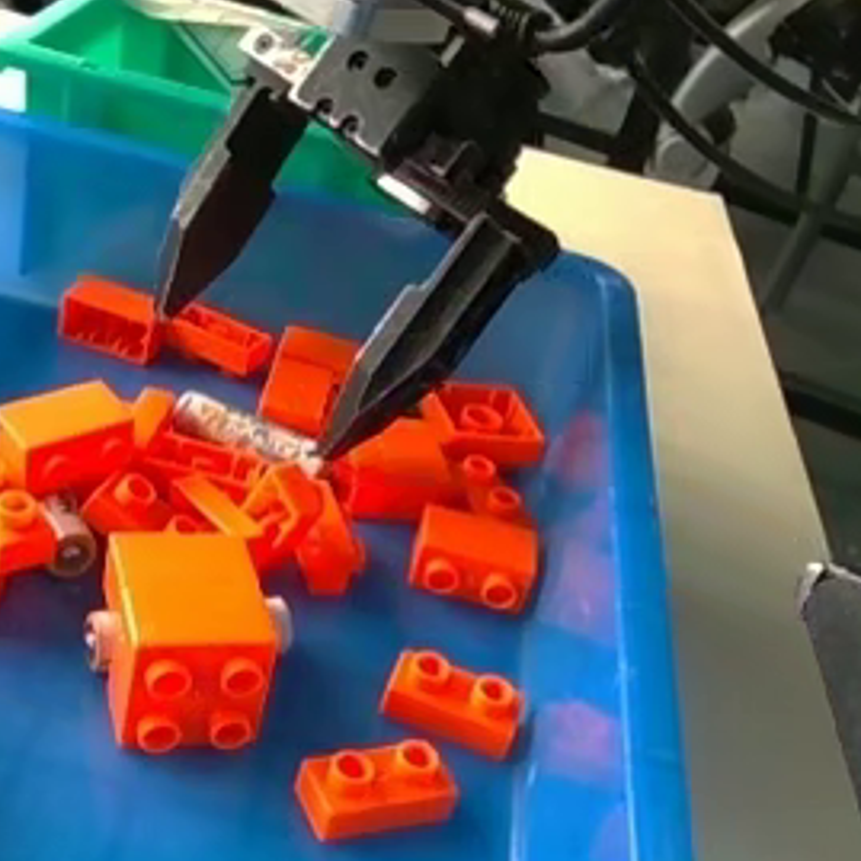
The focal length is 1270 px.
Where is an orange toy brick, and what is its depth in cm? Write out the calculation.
Pixel: (379, 792)
Opposite edges: (299, 803), (450, 777)
Apparent span = √((450 - 299)² + (803 - 777)²) = 153 px
Real span ≈ 3.2 cm
Distance = focal length · real span / apparent span = 1270 · 3.2 / 153 = 26.6 cm
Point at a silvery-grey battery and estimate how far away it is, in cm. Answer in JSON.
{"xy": [206, 417], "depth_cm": 34.9}
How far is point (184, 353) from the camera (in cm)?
39.7
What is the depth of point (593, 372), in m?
0.340
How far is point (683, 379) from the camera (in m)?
0.472
